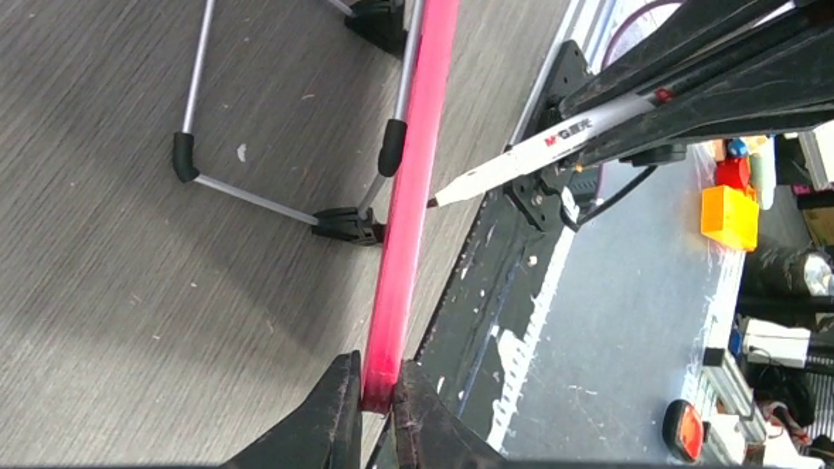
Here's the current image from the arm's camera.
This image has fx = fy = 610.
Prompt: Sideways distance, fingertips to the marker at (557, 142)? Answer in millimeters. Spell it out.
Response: Fifty-seven millimetres to the right.

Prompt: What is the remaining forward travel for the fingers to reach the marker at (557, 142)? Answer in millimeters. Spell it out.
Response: Seventy-six millimetres.

